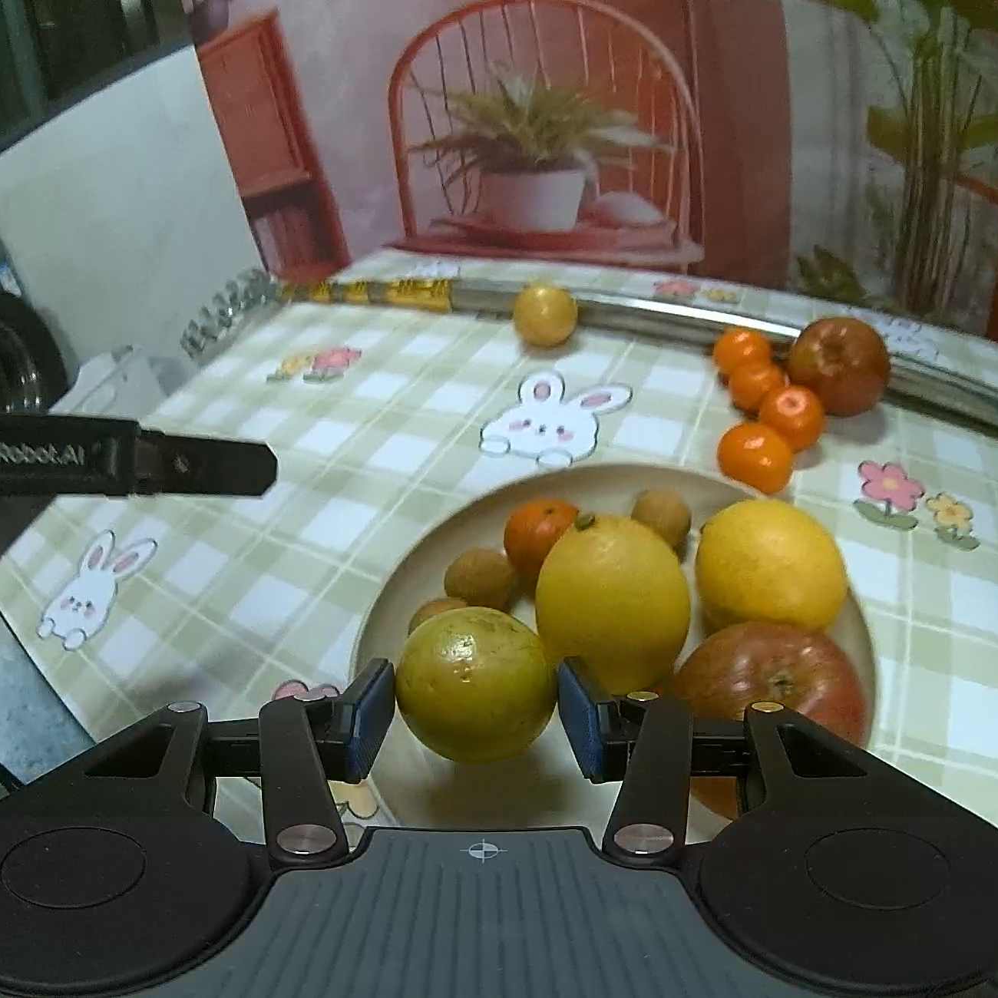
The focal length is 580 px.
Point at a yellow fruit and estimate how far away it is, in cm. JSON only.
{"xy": [611, 583], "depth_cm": 17.5}
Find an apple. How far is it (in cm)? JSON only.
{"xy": [837, 358], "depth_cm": 26.9}
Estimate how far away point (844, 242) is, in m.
0.522
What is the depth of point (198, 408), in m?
0.443
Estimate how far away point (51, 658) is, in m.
0.278
